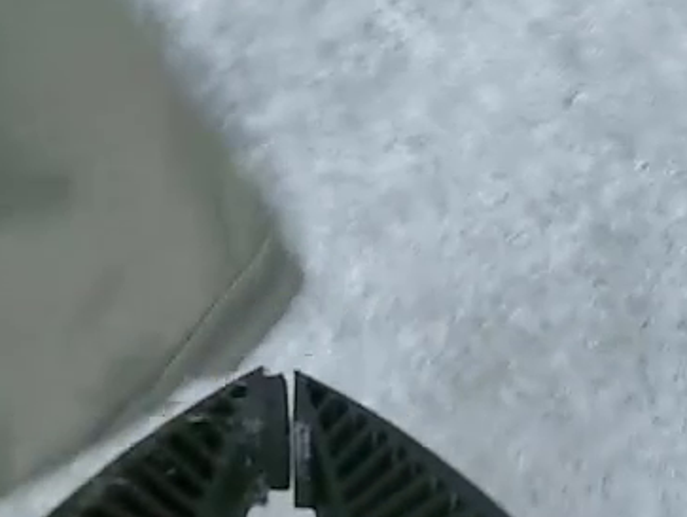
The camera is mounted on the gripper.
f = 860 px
Depth reading at the point at (x=517, y=445)?
A. 27.7 cm
B. 152.6 cm
C. 86.4 cm
D. 48.9 cm
A

How far off is the point at (x=84, y=387) from whoever took this picture?
A. 22.7 cm
B. 41.8 cm
A

Please tell me the depth of the point at (x=604, y=398) as seen from the camera.
A. 28.2 cm
B. 19.5 cm
C. 59.1 cm
D. 40.8 cm
A

Which object has the greater depth, the point at (x=479, y=243) or the point at (x=281, y=17)?
A. the point at (x=479, y=243)
B. the point at (x=281, y=17)
A

Find the depth of the point at (x=388, y=211).
A. 24.0 cm
B. 41.5 cm
A

how far away is the point at (x=279, y=16) from the camera in this shot
A. 21.7 cm
B. 11.3 cm
C. 41.7 cm
A

